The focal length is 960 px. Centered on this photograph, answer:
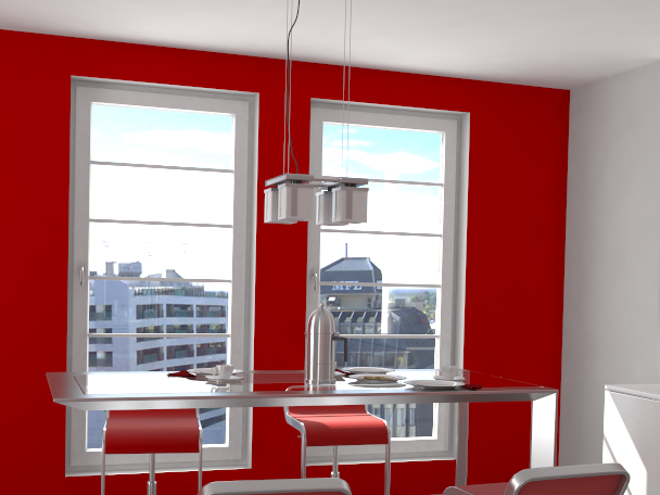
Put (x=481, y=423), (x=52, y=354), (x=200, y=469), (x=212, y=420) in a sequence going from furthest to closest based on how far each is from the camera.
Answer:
(x=481, y=423), (x=212, y=420), (x=52, y=354), (x=200, y=469)

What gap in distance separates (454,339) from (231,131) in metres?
1.84

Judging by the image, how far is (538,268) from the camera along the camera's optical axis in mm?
5963

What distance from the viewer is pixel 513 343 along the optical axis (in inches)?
232

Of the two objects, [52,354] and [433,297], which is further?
[433,297]

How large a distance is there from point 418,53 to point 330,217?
6.46ft

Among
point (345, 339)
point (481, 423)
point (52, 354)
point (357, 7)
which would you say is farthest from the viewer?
point (481, 423)

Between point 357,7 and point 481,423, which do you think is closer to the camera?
point 357,7

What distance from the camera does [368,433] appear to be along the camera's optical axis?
4210 millimetres

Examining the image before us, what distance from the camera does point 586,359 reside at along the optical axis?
18.8 ft

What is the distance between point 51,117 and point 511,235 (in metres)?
2.75

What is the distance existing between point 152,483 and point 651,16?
120 inches

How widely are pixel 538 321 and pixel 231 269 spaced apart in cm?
195

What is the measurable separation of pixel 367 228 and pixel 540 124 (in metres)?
1.28

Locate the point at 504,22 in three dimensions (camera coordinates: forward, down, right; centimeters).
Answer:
(457, -106, 82)

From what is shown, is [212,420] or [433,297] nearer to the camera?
[212,420]

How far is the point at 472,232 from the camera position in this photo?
19.1 feet

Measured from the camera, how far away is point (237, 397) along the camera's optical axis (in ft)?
9.86

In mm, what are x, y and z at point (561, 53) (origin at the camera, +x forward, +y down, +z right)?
(5139, -1025, 1231)

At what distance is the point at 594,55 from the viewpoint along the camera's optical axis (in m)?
5.16

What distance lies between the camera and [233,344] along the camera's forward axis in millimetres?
5472

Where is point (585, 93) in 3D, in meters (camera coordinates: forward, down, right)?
(5.89, -0.94, 1.56)

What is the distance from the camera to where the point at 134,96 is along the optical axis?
5.34m
